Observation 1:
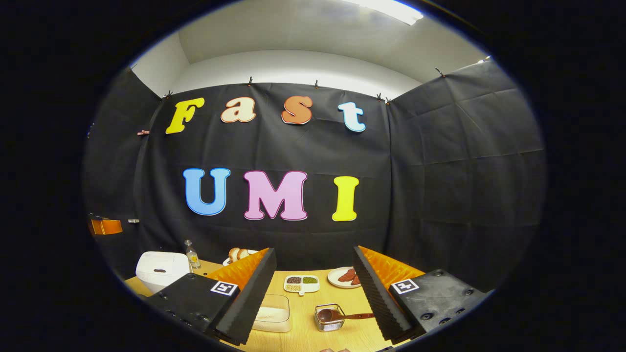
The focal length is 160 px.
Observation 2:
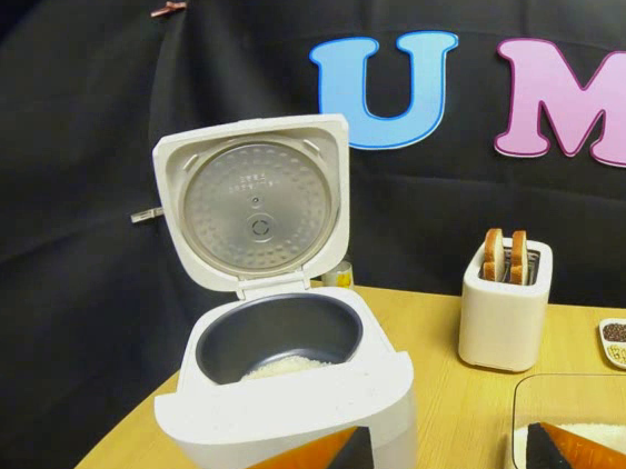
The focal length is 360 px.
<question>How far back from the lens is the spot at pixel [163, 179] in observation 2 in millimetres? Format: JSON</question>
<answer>{"value_mm": 403}</answer>
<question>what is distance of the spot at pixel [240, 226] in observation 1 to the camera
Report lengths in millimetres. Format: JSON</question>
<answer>{"value_mm": 795}</answer>
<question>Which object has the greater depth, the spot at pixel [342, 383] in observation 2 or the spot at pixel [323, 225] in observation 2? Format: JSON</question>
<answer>{"value": "spot at pixel [323, 225] in observation 2"}</answer>
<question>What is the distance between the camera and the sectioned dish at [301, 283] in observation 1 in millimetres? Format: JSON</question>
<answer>{"value_mm": 582}</answer>
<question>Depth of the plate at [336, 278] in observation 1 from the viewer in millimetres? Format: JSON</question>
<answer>{"value_mm": 615}</answer>
